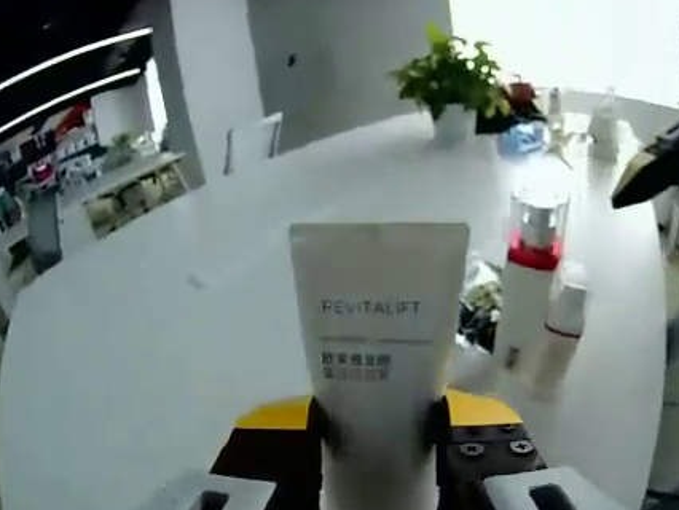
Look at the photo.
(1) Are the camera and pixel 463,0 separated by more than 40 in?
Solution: Yes.
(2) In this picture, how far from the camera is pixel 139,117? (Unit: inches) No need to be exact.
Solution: Measured from the camera, pixel 139,117 is 167 in away.
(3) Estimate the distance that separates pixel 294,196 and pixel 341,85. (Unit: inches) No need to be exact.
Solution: The estimated distance from pixel 341,85 to pixel 294,196 is 89 in.
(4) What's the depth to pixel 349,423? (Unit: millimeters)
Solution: Pixel 349,423 is at a depth of 93 mm.
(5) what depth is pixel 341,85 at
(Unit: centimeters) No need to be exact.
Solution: Measured from the camera, pixel 341,85 is 261 cm away.
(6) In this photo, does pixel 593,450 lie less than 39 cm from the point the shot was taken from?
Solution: Yes.
